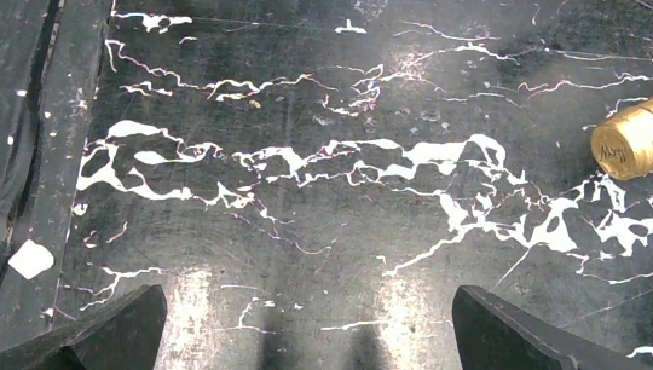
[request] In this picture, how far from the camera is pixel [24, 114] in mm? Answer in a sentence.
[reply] In this image, the depth of pixel [24, 114] is roughly 279 millimetres.
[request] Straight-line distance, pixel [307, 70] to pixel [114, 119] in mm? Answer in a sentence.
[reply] A string stretched from pixel [307, 70] to pixel [114, 119] would measure 104 millimetres.
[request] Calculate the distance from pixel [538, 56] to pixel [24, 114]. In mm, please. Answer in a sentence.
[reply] The straight-line distance between pixel [538, 56] and pixel [24, 114] is 278 millimetres.
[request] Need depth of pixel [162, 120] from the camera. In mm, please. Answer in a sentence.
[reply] Measured from the camera, pixel [162, 120] is 274 millimetres away.
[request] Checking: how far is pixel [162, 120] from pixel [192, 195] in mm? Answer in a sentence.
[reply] The segment joining pixel [162, 120] and pixel [192, 195] has a length of 44 millimetres.
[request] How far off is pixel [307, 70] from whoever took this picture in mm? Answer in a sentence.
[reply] Pixel [307, 70] has a depth from the camera of 284 millimetres.
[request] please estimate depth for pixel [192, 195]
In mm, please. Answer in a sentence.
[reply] From where the picture was taken, pixel [192, 195] is about 262 millimetres away.
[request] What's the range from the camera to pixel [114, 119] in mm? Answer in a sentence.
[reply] Relative to the camera, pixel [114, 119] sits at a depth of 274 millimetres.
